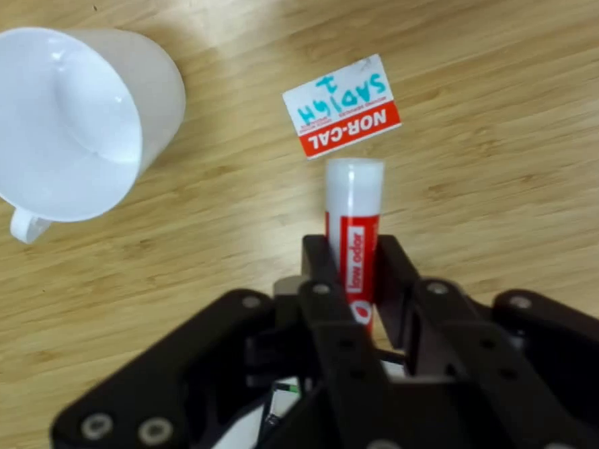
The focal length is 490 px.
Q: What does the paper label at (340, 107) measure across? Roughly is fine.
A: From the image, the width of the paper label at (340, 107) is estimated at 2 inches.
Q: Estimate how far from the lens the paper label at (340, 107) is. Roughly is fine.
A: From the viewpoint of this photo, the paper label at (340, 107) is 10 inches away.
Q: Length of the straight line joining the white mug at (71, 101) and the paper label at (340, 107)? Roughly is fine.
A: The vector from the white mug at (71, 101) to the paper label at (340, 107) has a length of 6 inches.
